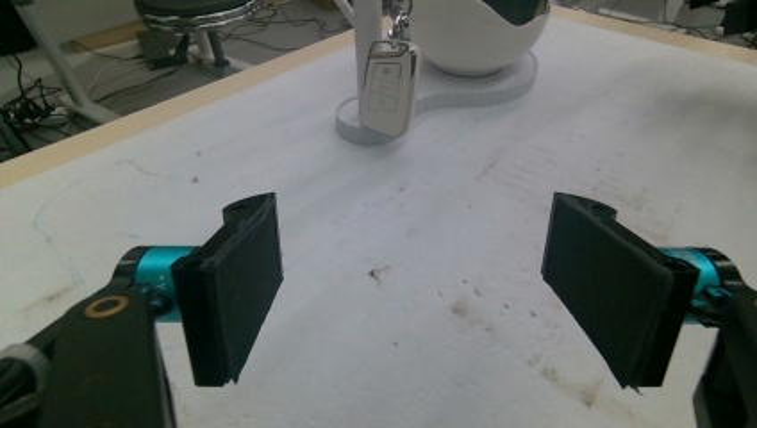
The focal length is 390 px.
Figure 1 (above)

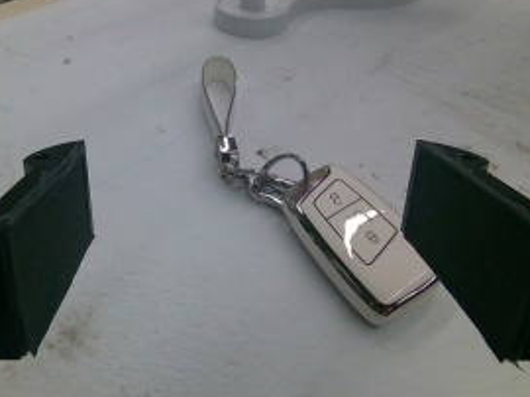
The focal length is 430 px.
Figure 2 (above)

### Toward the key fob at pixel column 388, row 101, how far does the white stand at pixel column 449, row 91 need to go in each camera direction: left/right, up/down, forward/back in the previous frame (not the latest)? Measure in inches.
Left: 2.2 inches, down: 1.1 inches and back: 2.6 inches.

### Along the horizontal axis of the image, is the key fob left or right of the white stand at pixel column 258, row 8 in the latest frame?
Right.

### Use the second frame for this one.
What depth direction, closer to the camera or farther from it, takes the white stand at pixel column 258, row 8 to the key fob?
Closer.

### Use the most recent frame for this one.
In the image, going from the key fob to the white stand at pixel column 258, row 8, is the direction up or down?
Up.

